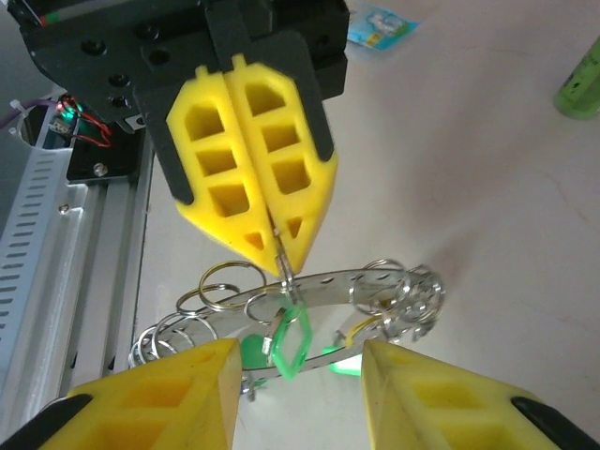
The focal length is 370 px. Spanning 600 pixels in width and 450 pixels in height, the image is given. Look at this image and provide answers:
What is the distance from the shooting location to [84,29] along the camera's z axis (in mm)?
104

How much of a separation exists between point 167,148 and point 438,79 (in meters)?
0.439

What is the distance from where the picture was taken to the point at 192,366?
0.075 metres

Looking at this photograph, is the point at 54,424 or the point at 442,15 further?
the point at 442,15

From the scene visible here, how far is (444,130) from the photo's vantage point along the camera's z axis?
0.411 meters

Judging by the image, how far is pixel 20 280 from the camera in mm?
317

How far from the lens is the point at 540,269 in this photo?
0.323 m

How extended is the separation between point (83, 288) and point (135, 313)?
2.10 inches

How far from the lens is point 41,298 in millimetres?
308

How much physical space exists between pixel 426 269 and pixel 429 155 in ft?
0.456

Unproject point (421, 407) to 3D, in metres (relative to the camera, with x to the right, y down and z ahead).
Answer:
(0.021, 0.031, 0.061)

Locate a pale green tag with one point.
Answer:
[292, 338]

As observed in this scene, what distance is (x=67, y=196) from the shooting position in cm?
36.2

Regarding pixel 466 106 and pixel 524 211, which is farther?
pixel 466 106

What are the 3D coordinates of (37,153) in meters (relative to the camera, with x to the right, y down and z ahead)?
(-0.279, -0.077, 0.392)

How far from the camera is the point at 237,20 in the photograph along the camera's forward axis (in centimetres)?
10.7

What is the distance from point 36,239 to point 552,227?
0.483 m

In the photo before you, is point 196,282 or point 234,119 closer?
point 234,119
